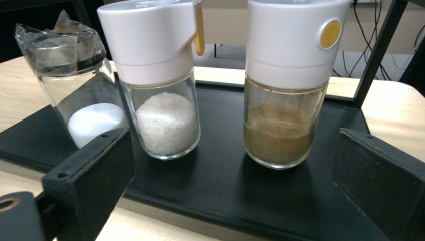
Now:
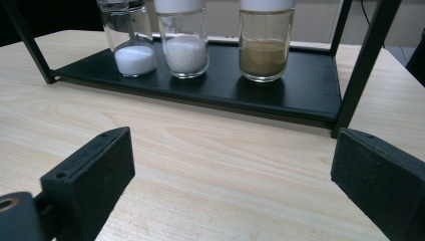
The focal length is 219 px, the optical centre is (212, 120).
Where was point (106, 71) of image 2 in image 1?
[60, 142]
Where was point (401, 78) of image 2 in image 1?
out of view
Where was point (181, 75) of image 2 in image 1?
[162, 157]
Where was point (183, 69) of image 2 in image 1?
[165, 152]
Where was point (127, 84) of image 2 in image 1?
hidden
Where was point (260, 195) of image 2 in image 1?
out of view
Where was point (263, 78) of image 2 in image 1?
[279, 166]
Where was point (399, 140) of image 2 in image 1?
out of view
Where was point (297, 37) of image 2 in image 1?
hidden
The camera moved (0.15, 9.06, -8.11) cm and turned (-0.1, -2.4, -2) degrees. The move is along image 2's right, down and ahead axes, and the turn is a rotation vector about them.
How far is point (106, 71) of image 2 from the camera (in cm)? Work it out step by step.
Match in image 1: (60, 142)
Lens distortion: small
Without the rotation = (60, 142) rotated by (0.1, 2.4, 2) degrees = (73, 136)
Parallax in y = 136 − 71 = 65 px
Pixels from centre = 136 − 120 = 16 px
Depth = (focal length × move down − pixels from centre × move ahead) / parallax = (219 × 9.06 − 16 × (-8.11)) / 65 = (1984.14 − (-129.76)) / 65 = 2113.9 / 65 = 32.5 cm
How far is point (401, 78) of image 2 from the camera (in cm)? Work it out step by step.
Match in image 1: out of view, so can't triangulate
Depth ≈ 29.5 cm
